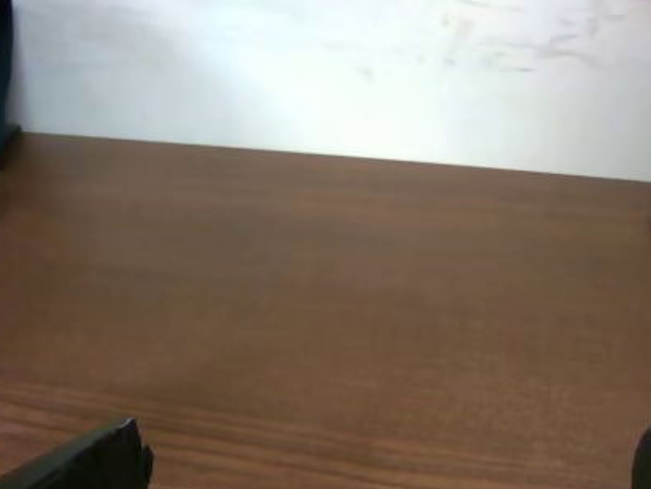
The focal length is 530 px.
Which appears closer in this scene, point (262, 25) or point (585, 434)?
point (585, 434)

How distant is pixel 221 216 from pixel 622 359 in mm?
361

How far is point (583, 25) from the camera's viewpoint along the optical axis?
1.640 ft

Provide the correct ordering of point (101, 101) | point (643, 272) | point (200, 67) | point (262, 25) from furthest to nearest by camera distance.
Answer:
1. point (101, 101)
2. point (200, 67)
3. point (262, 25)
4. point (643, 272)

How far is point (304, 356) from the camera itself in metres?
0.349

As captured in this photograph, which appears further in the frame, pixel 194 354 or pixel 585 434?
pixel 194 354

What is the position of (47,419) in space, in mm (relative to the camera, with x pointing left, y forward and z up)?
(155, 314, -99)

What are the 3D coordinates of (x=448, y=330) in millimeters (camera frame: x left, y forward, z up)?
(-88, 365, -61)

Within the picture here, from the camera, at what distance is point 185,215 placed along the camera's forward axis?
0.515m

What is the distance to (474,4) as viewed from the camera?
51.4 cm

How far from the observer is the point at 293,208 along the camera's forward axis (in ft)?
1.711

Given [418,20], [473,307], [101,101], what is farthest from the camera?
[101,101]

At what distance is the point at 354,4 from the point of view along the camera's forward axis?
1.769 ft

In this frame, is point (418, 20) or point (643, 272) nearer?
point (643, 272)

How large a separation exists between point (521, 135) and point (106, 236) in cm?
43.5

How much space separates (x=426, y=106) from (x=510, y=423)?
1.255 feet

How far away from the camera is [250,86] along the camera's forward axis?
0.608m

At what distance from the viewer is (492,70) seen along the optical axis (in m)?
0.542

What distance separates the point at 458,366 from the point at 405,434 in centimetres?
6.7

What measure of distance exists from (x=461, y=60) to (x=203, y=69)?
0.284 metres

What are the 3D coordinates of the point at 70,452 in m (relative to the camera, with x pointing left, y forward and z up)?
(0.037, 0.080, -0.030)

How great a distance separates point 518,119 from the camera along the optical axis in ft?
1.845

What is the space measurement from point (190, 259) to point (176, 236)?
0.137 ft
